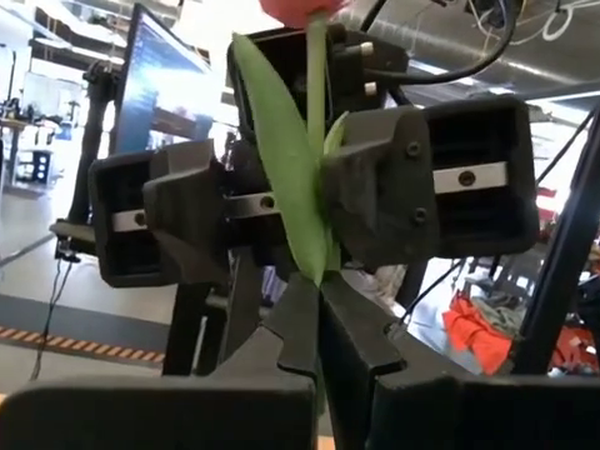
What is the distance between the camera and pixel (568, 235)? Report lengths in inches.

19.6 inches

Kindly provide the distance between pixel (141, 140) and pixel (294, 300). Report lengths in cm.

103.9 centimeters

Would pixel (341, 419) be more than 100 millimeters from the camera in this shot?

No

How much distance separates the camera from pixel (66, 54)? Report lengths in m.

4.434 meters

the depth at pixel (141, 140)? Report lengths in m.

1.014 meters

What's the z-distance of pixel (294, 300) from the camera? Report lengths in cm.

8.6 centimeters

